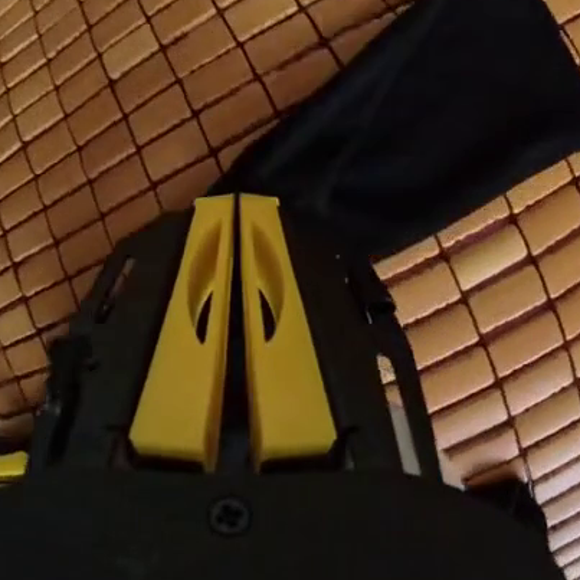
Question: How far away does point [376, 124] sit from the point where this was shot (cm)? Roughly is fine. Leave out the unit.
Answer: 19

Question: Checking: how far is point [212, 174] from my camera right now (cm)? Roughly is fine. Leave out the unit.
Answer: 22

Question: Looking at this photo, what's the depth of point [370, 125] (cm)? Roughly is fine. Leave out the unit.
Answer: 19

